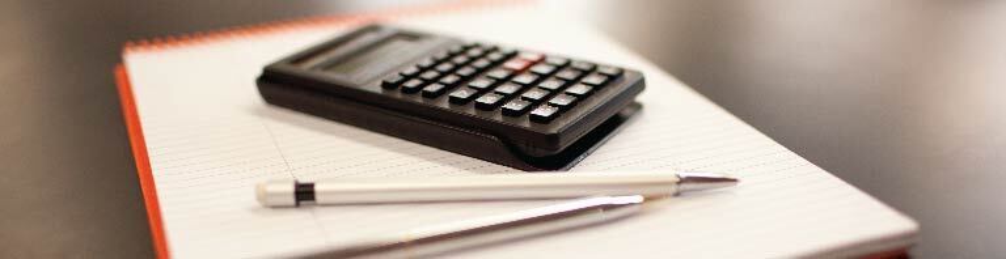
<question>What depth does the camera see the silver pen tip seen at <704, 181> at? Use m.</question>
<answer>Roughly 0.439 m.</answer>
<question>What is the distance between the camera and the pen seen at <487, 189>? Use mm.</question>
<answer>Roughly 436 mm.</answer>
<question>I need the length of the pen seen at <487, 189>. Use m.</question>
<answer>Roughly 0.132 m.</answer>
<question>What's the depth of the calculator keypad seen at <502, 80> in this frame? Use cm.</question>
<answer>Roughly 49.4 cm.</answer>
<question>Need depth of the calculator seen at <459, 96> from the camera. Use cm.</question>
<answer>Roughly 47.8 cm.</answer>
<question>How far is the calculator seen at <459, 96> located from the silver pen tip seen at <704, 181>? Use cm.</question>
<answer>Roughly 8.3 cm.</answer>
